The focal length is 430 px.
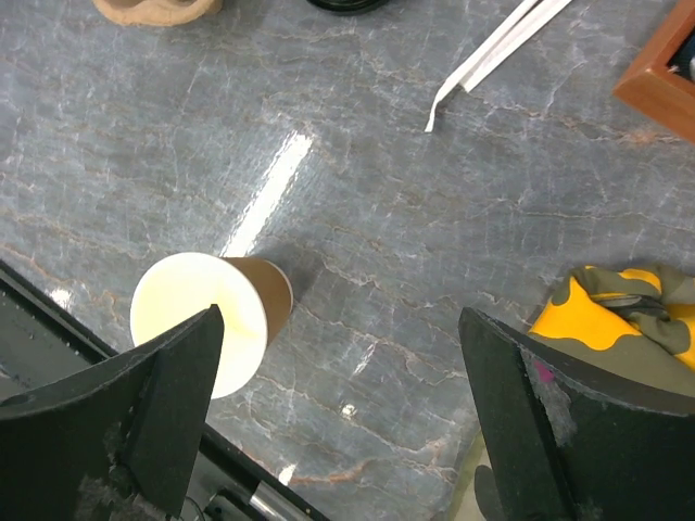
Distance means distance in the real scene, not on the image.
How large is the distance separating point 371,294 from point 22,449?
0.27 meters

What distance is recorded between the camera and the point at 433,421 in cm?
32.3

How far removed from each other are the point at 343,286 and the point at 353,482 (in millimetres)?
162

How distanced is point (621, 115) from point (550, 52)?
0.06 m

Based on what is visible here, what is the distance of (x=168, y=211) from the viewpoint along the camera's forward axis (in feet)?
1.14

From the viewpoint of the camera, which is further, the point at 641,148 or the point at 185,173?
the point at 185,173

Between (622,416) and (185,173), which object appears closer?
(622,416)

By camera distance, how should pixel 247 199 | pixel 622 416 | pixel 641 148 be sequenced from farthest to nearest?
pixel 247 199
pixel 641 148
pixel 622 416

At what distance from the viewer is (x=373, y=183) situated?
31.2cm

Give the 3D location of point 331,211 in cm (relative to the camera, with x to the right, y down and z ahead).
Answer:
(-1.1, -3.8, 32.0)

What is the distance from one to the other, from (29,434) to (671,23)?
337 mm

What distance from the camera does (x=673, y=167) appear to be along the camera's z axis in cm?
27.1

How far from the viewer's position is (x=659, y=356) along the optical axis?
0.26 meters

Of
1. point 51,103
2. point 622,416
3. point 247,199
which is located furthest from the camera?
point 51,103

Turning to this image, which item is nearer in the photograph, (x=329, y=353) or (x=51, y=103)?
(x=329, y=353)

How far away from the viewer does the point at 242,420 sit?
1.170 ft

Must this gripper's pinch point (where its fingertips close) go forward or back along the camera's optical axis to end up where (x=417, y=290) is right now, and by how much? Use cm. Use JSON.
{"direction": "forward", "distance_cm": 16.5}

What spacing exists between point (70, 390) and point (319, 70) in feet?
0.93

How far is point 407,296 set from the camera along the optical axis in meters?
0.32

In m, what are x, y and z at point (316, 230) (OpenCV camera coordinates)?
(-0.022, -0.024, 0.324)

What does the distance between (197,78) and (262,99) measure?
2.24 inches

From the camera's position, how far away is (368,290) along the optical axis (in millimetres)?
321

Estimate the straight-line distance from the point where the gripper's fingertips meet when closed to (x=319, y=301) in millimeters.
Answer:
183

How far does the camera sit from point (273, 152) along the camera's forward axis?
12.75 inches

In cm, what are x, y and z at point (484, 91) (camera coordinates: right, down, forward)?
(9.5, -11.6, 28.9)

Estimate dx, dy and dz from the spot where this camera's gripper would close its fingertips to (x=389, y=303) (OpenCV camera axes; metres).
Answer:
(0.035, 0.011, 0.170)

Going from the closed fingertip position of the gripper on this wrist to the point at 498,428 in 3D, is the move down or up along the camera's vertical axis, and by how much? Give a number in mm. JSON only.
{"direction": "down", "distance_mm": 24}
